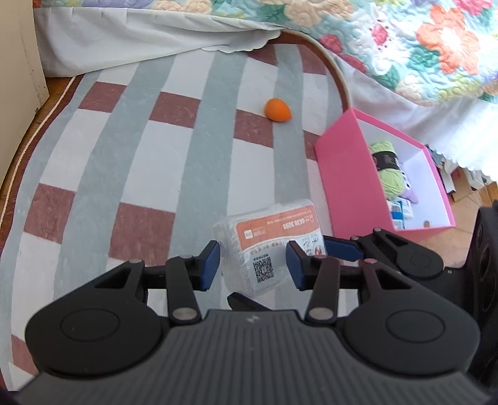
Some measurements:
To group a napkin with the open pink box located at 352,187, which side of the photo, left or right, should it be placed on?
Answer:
Right.
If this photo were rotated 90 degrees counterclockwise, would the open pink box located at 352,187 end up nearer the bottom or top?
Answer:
Top.
